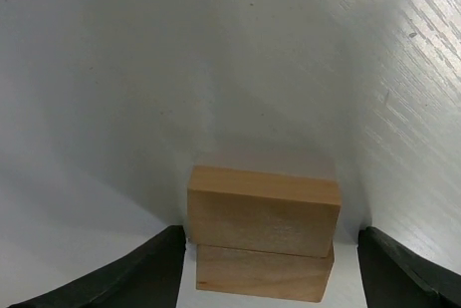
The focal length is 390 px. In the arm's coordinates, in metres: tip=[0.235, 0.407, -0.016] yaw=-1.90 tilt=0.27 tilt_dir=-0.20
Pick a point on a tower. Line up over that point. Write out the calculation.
Tower: at (265, 231)
Spot straight below the gripper: (270, 232)
Gap right in the image ≈ -0.001 m
Gap up in the image ≈ 0.010 m
Image right, in the arm's axes = (cos(yaw), sin(yaw)) = (cos(-1.90), sin(-1.90)) = (-0.323, -0.946)
Image up, in the arm's axes = (-sin(yaw), cos(yaw)) = (0.946, -0.323)
Move = gap right × image right + gap up × image up = -0.001 × (-0.323, -0.946) + 0.010 × (0.946, -0.323) = (0.010, -0.002) m
Target = tip + move = (0.235, 0.407) + (0.010, -0.002) = (0.245, 0.405) m
Distance to move = √(0.010² + (-0.002)²) = 0.010 m
Lined up to begin with (within 0.02 m)? 0.010 < 0.02, so yes
